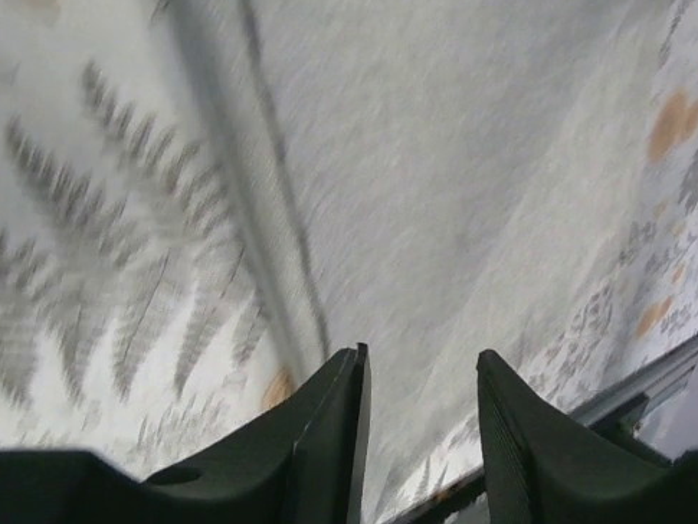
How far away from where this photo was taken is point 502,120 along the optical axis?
251 mm

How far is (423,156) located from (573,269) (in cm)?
17.9

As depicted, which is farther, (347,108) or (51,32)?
(347,108)

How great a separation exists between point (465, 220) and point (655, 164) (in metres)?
0.20

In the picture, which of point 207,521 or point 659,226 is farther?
point 659,226

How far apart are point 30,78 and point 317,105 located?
76 mm

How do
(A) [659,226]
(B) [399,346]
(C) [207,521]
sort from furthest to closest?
(A) [659,226], (B) [399,346], (C) [207,521]

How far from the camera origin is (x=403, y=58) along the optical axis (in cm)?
20.1

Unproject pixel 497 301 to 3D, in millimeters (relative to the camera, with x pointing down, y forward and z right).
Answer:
(21, 315, 78)

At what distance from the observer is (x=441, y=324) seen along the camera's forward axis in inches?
11.33

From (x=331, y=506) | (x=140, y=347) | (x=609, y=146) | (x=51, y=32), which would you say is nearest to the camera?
(x=331, y=506)

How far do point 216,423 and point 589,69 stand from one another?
22.3cm

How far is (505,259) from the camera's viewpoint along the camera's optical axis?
30.3 centimetres

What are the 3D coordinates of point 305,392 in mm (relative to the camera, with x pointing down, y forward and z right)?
(23, 112, -7)

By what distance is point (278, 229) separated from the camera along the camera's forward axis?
0.20 metres

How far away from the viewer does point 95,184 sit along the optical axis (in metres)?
0.15

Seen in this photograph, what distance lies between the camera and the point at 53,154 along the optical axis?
0.476 feet

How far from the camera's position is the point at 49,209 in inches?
5.88

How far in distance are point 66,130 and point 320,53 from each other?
0.07 meters

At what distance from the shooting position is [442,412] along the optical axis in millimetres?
327

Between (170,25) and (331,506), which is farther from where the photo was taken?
(170,25)

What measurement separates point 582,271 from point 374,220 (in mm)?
203

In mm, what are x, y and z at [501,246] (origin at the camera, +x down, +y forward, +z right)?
(-7, 295, 75)
